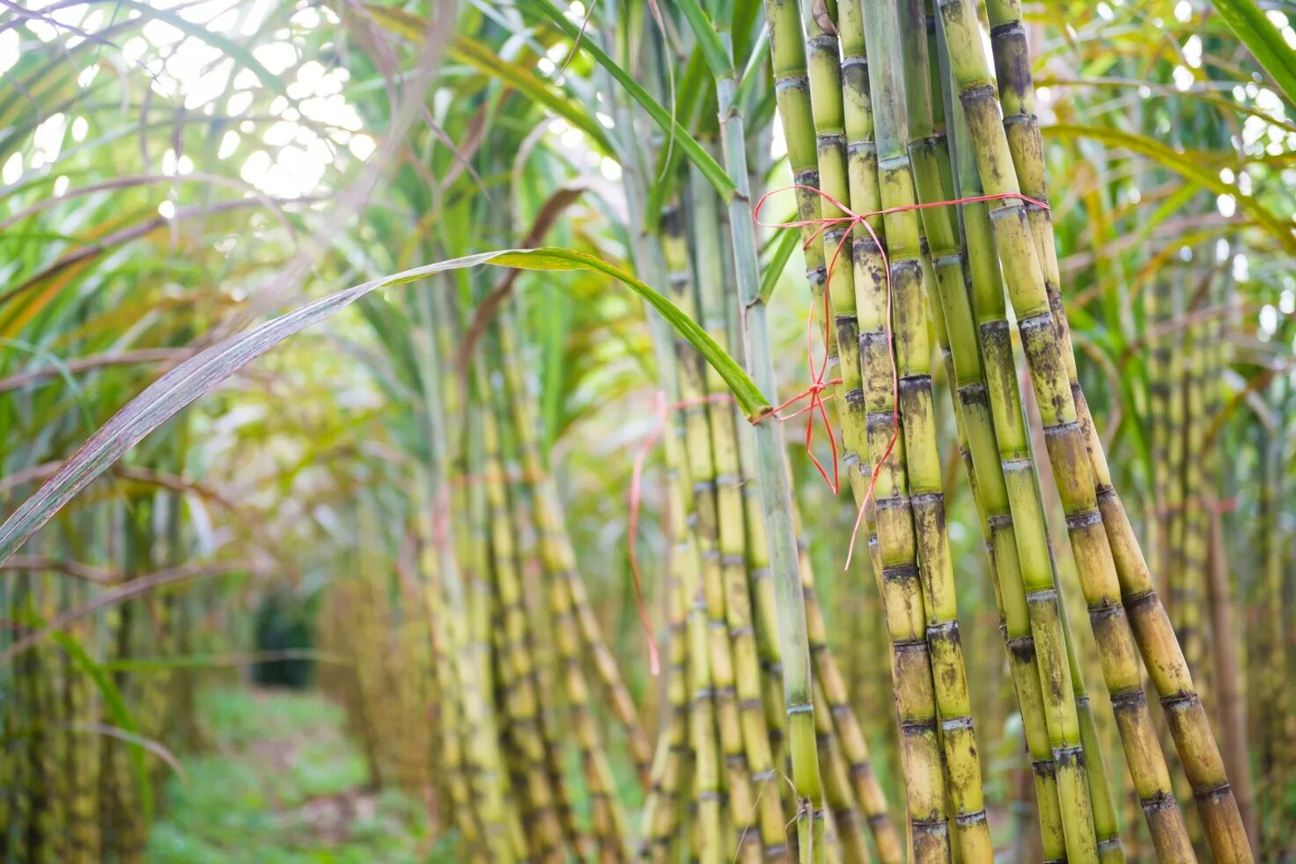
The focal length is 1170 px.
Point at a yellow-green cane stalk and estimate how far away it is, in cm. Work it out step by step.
Position in the image: (563, 548)
Opposite edges: (500, 315), (644, 778)
Size in the image = sqrt((644 - 500)**2 + (778 - 315)**2) = 485 px
Real size ~ 85.0 cm
Distance from the camera = focal length * real size / size in the image = 1170 * 85.0 / 485 = 205.1 cm
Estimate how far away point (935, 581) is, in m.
1.050
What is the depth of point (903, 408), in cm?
106.8
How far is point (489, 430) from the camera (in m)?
2.058
